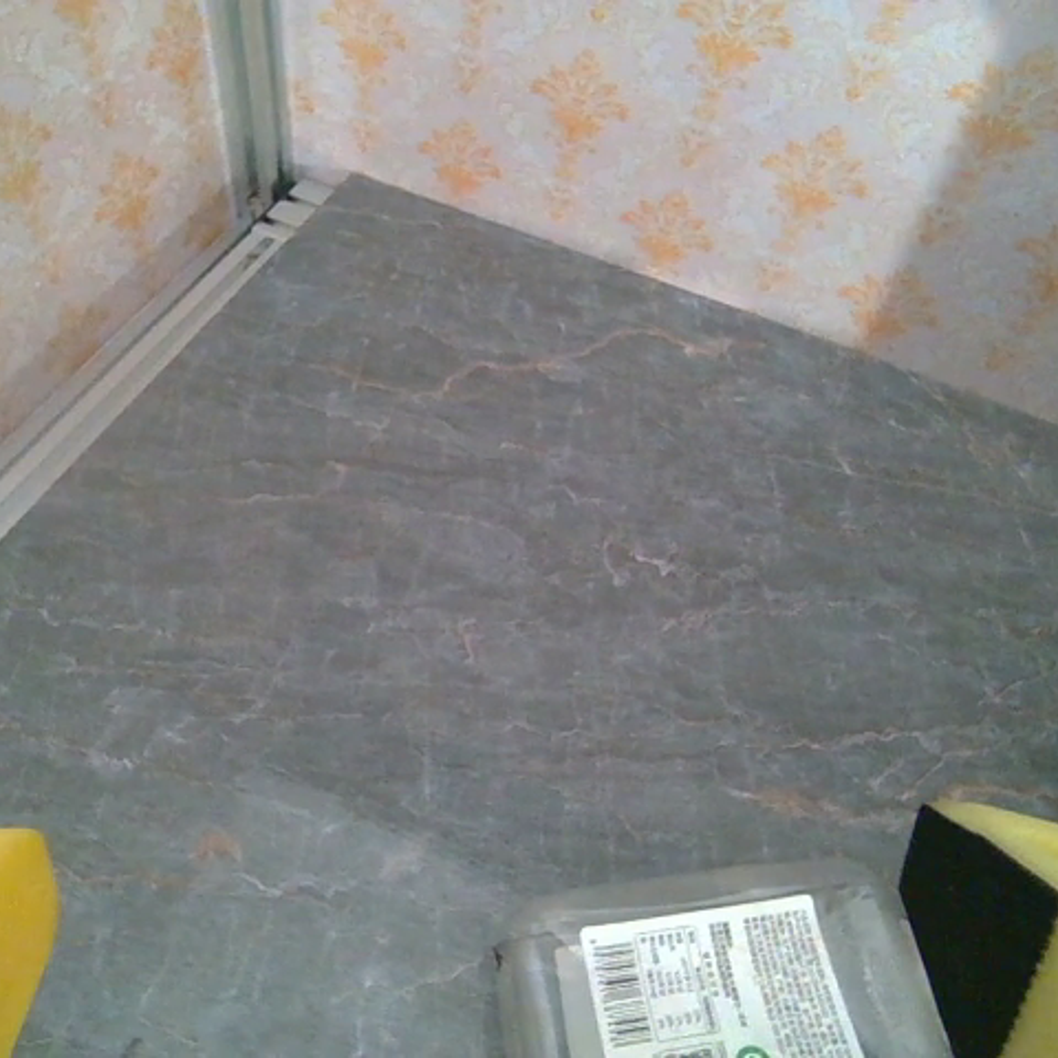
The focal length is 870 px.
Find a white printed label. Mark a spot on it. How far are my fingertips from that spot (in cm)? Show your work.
Where the fingertips would meet: at (476, 852), depth ≈ 9.4 cm
White printed label: at (724, 981), depth ≈ 28.5 cm
Ahead = object depth - fingertip depth = 28.5 - 9.4 = 19.1 cm
Right of the fingertips ≈ 8.4 cm
Down from the fingertips ≈ 11.4 cm
Total distance = √(ahead² + right² + down²) = √(19.1² + 8.4² + 11.4²) = 23.8 cm
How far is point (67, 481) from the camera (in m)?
0.438
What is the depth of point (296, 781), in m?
0.362
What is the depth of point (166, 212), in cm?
56.7
